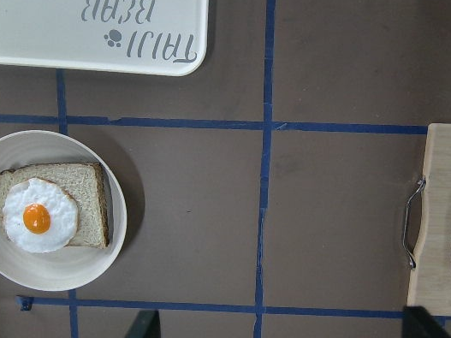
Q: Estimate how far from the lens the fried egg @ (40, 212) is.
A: 46.5 centimetres
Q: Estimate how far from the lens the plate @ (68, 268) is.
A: 50.1 centimetres
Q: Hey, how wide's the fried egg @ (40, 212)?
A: 9.1 centimetres
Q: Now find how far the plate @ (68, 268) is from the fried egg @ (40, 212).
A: 8.4 centimetres
